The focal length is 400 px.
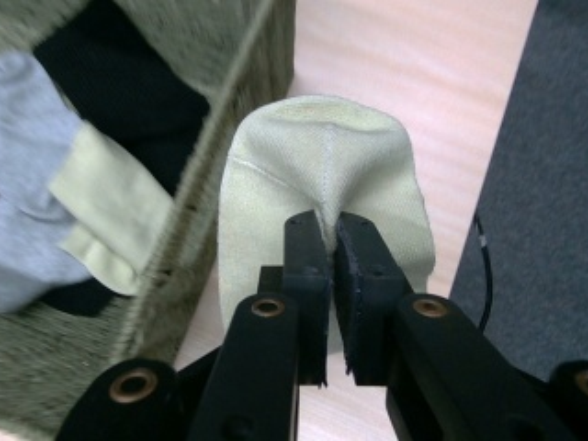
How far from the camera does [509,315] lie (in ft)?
2.877

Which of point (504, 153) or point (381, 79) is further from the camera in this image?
point (504, 153)

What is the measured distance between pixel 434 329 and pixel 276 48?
0.661 feet

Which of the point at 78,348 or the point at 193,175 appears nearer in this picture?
the point at 193,175

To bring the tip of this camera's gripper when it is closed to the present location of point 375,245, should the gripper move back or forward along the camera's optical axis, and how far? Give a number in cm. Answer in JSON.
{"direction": "back", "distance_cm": 2.1}

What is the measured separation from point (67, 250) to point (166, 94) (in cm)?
13.2

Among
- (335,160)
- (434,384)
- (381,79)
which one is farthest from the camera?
(381,79)

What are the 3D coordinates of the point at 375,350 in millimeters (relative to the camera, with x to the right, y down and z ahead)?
(16, 26, 80)

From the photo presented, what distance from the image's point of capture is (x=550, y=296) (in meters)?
0.877

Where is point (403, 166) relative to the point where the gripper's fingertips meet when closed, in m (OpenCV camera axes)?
(0.030, -0.025, 0.027)

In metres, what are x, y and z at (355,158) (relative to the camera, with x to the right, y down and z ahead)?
(0.018, -0.018, 0.119)

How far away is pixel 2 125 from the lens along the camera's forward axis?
0.920 feet

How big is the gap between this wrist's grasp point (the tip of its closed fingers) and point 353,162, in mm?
26

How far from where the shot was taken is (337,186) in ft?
0.371

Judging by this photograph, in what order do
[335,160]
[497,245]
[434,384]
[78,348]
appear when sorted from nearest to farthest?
1. [434,384]
2. [335,160]
3. [78,348]
4. [497,245]

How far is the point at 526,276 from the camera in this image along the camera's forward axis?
2.898 ft

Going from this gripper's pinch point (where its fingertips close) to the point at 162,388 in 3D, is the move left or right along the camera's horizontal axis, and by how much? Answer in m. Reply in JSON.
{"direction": "left", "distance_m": 0.027}

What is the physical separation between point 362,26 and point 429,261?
0.241 meters

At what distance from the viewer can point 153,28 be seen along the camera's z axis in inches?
12.17

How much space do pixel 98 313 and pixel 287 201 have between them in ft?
0.734

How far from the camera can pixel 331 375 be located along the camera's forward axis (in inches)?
11.08

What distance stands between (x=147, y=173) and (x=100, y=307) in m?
0.102

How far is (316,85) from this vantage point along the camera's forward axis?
0.307 m

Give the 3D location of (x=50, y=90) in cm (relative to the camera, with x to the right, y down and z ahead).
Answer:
(-18.4, -9.8, 29.9)

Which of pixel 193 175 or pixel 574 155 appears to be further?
pixel 574 155

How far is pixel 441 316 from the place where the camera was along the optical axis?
0.070 metres

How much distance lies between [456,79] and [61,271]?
0.320 meters
